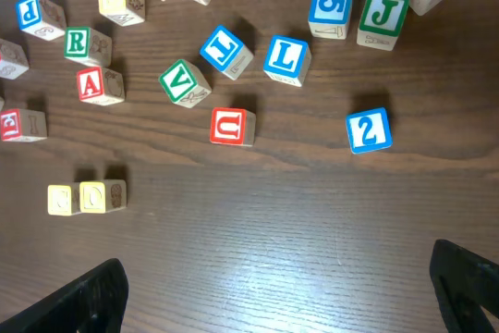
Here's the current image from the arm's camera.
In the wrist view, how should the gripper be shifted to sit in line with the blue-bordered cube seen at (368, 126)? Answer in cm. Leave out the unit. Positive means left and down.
[-7.5, -0.4]

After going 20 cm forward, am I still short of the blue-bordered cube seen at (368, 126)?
No.

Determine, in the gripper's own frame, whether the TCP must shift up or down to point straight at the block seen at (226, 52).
up

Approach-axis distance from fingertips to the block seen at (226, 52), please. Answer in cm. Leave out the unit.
19.6

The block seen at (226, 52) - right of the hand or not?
No.

